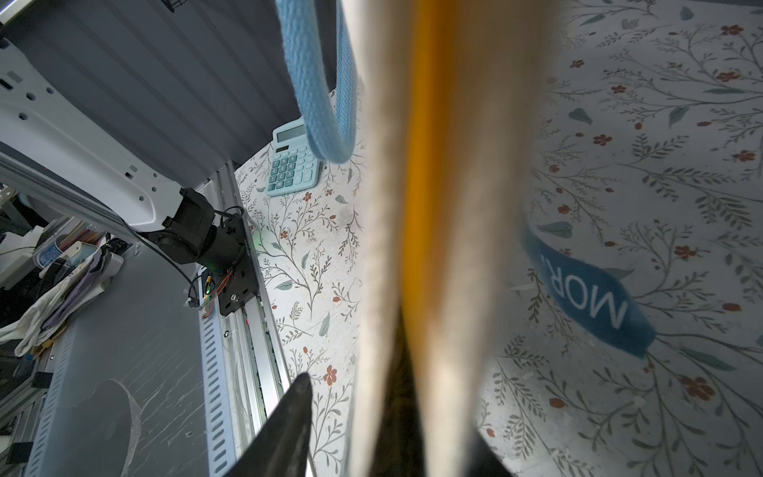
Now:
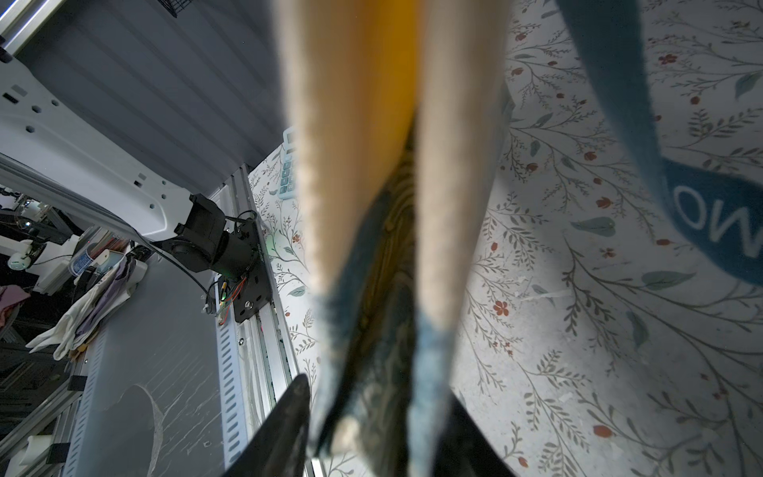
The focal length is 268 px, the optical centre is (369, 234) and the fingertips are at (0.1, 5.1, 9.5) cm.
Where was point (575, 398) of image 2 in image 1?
[535, 376]
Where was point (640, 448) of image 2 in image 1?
[586, 415]
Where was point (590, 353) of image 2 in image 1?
[549, 337]
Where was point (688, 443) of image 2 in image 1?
[623, 409]
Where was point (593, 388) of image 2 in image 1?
[550, 367]
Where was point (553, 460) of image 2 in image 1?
[516, 430]
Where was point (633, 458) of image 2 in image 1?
[580, 423]
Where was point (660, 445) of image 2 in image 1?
[602, 412]
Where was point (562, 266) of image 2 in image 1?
[528, 263]
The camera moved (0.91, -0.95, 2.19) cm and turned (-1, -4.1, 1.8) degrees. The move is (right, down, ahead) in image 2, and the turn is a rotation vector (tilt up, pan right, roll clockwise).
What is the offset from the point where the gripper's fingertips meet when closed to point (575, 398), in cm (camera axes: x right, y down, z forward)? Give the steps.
Match in image 1: (535, 376)
Lens distortion: small
Without the rotation = (535, 376) rotated by (1, 4.1, -1.8) degrees = (566, 371)
Parallax in y = 371 - 398 = -27 px
Pixels from centre = 371 - 234 = 137 px
Depth = (focal length * move down - pixels from centre * move ahead) / parallax = (268 * (-0.95) - 137 * 2.19) / (-27) = (-254.6 - 300.03) / (-27) = -554.63 / (-27) = 20.5 cm
Right of the camera ≈ 15.8 cm
Down from the camera ≈ 11.7 cm
From the fingertips = (right, down, depth) - fingertips = (15.8, 11.7, 20.5) - (0.1, 5.1, 9.5) = (15.7, 6.6, 11.0) cm
Is that point where the fingertips would close? no
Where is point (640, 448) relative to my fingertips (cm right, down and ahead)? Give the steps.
Match in image 1: (586, 415)
Lens distortion: small
Without the rotation = (586, 415) rotated by (1, 4.1, -1.8) degrees = (623, 412)
Parallax in y = 412 - 448 = -36 px
Pixels from centre = 412 - 234 = 178 px
Depth = (focal length * move down - pixels from centre * move ahead) / parallax = (268 * (-0.95) - 178 * 2.19) / (-36) = (-254.6 - 389.82) / (-36) = -644.42 / (-36) = 17.9 cm
Right of the camera ≈ 18.2 cm
Down from the camera ≈ 13.4 cm
From the fingertips = (right, down, depth) - fingertips = (18.2, 13.4, 17.9) - (0.1, 5.1, 9.5) = (18.1, 8.3, 8.4) cm
Is that point where the fingertips would close? no
